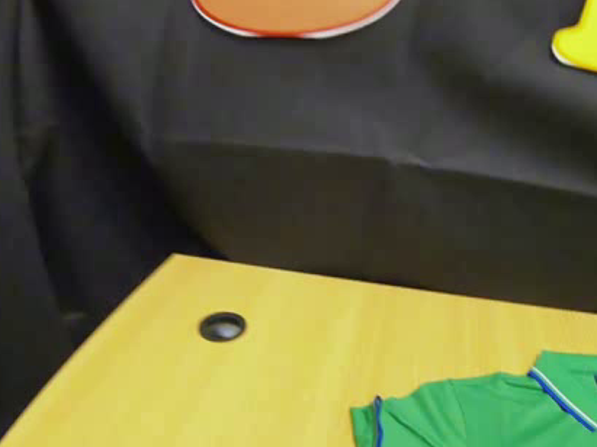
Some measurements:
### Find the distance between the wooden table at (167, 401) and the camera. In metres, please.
Around 0.360 m

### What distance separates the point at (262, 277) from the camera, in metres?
Around 0.556 m

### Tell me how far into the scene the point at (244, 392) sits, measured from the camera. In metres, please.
Around 0.371 m

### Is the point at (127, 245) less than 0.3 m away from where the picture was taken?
No

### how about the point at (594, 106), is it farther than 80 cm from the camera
No

